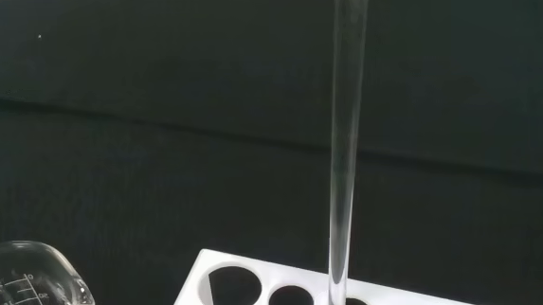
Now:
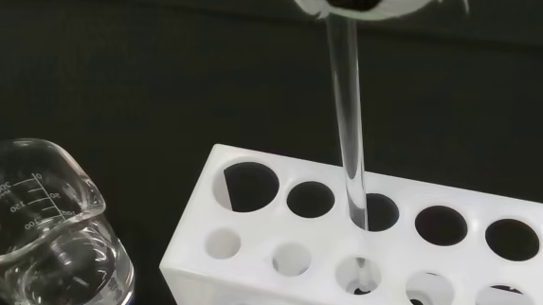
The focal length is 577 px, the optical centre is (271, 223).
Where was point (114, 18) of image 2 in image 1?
[108, 131]
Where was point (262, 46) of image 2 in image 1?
[245, 161]
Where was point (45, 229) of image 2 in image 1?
out of view
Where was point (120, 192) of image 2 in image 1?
[105, 293]
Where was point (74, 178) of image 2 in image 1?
[66, 278]
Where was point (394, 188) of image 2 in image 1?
[370, 294]
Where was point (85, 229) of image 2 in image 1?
out of view
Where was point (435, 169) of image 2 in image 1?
[407, 277]
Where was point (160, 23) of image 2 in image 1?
[152, 137]
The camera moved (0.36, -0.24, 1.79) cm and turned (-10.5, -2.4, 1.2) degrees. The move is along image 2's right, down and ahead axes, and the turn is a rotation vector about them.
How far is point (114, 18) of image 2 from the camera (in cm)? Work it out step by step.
Match in image 1: (108, 131)
Lens distortion: small
Without the rotation = (108, 131) rotated by (10.5, 2.4, -1.2) degrees = (124, 23)
Disparity in x = 124 - 114 = 10 px
Pixels from centre = 124 - 271 = -147 px
Depth = (focal length · move right - pixels from centre · move ahead) / disparity = (577 · 0.36 - (-147) · 1.79) / 10 = (207.72 - (-263.13)) / 10 = 470.85 / 10 = 47.1 cm
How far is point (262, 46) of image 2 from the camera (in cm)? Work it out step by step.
Match in image 1: (245, 161)
Lens distortion: small
Without the rotation = (245, 161) rotated by (10.5, 2.4, -1.2) degrees = (266, 51)
Disparity in y = 51 - 46 = 5 px, too small to triangulate
Depth ≈ 44.6 cm
